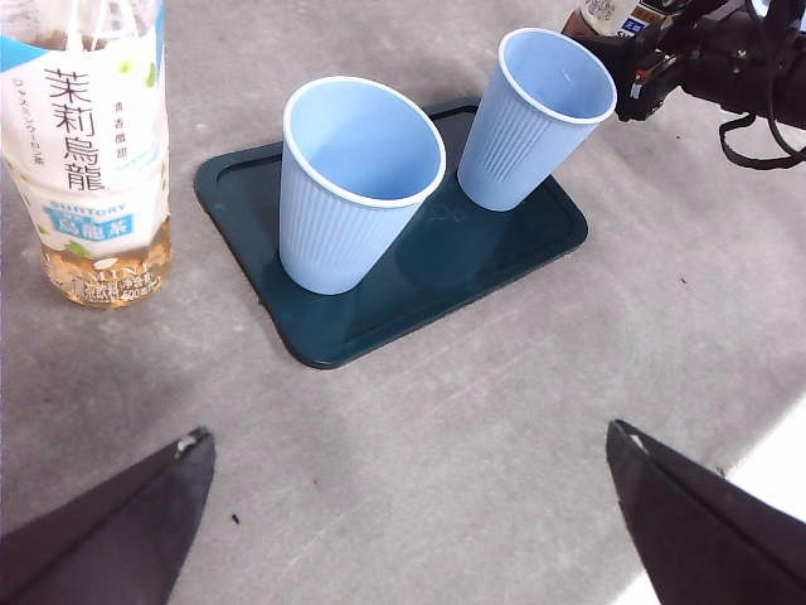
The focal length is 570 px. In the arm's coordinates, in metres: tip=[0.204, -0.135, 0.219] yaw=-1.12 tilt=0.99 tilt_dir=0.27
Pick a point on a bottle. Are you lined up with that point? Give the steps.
Bottle: at (82, 66)
Spot straight below the gripper: (305, 588)
Offset right in the picture ~ -0.106 m
Offset up in the picture ~ 0.121 m
Picture right, in the arm's axes = (cos(yaw), sin(yaw)) = (cos(-1.12), sin(-1.12)) = (0.436, -0.900)
Picture up, in the arm's axes = (-sin(yaw), cos(yaw)) = (0.900, 0.436)
Move = offset right * picture right + offset up * picture up = -0.106 * (0.436, -0.900) + 0.121 * (0.900, 0.436) = (0.063, 0.148) m
New position = tip + move = (0.204, -0.135) + (0.063, 0.148) = (0.267, 0.013) m
Distance to move = sqrt(0.063**2 + 0.148**2) = 0.161 m
Lined up (within 0.02 m)? 0.161 >= 0.02, so no
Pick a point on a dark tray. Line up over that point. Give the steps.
Dark tray: at (457, 251)
Spot straight below the gripper: (305, 588)
Offset right in the picture ~ 0.084 m
Offset up in the picture ~ 0.220 m
Picture right, in the arm's axes = (cos(yaw), sin(yaw)) = (cos(-1.12), sin(-1.12)) = (0.436, -0.900)
Picture up, in the arm's axes = (-sin(yaw), cos(yaw)) = (0.900, 0.436)
Move = offset right * picture right + offset up * picture up = 0.084 * (0.436, -0.900) + 0.220 * (0.900, 0.436) = (0.235, 0.020) m
New position = tip + move = (0.204, -0.135) + (0.235, 0.020) = (0.439, -0.115) m
Distance to move = sqrt(0.235**2 + 0.020**2) = 0.236 m
Lined up to begin with (within 0.02 m)? 0.236 >= 0.02, so no
